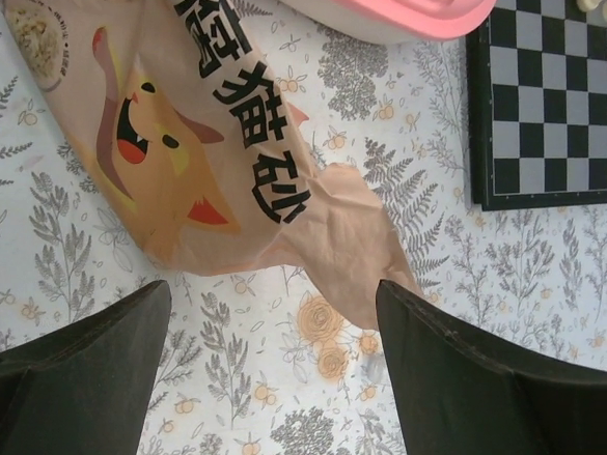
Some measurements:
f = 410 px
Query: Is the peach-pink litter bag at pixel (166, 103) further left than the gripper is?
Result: yep
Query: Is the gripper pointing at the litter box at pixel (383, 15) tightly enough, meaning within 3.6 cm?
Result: nope
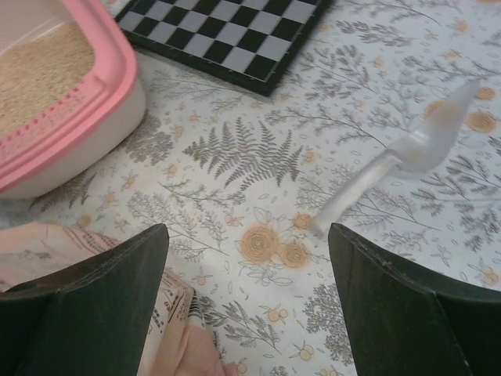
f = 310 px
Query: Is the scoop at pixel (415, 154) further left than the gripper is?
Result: nope
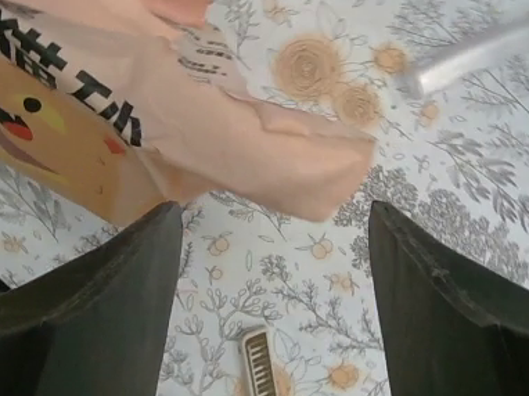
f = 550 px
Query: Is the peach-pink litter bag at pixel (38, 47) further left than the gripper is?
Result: yep
